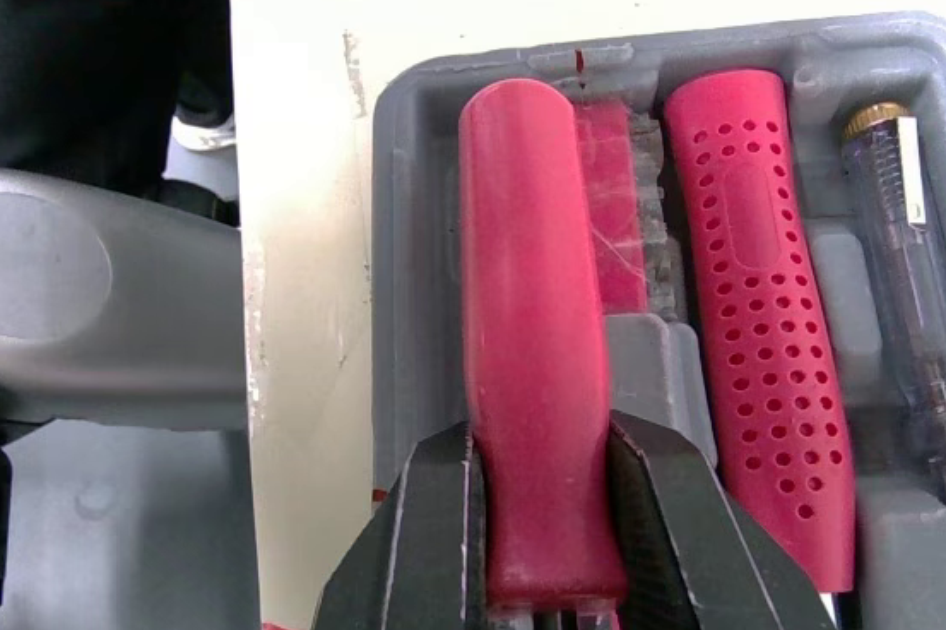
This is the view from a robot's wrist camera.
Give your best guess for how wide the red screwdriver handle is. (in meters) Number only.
0.020
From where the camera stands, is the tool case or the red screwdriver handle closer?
red screwdriver handle
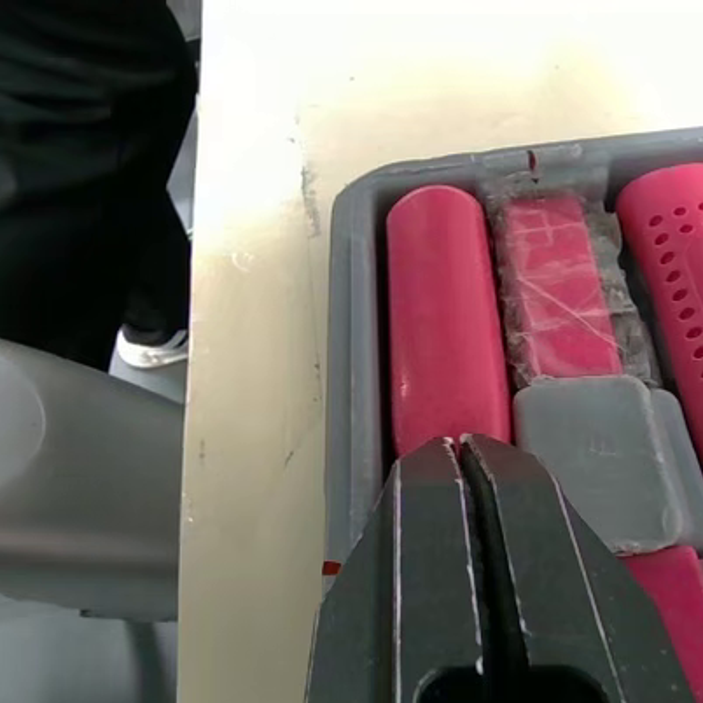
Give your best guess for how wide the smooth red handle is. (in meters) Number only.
0.020
